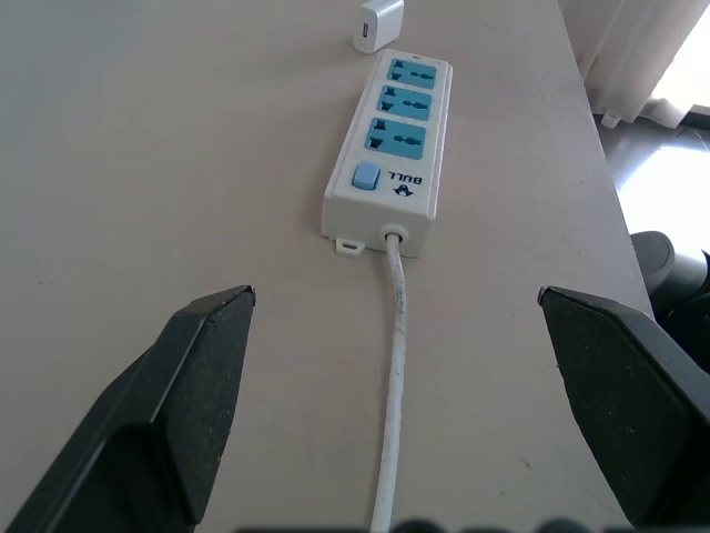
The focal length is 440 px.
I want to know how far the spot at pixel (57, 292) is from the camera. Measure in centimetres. roughly 20.7 cm
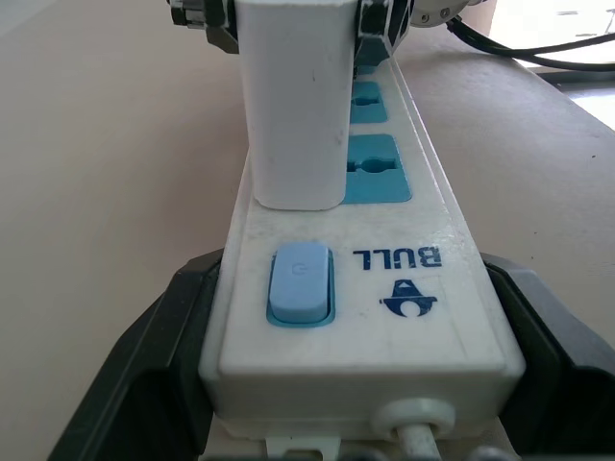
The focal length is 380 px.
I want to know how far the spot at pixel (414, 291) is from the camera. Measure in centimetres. roughly 7.2 cm
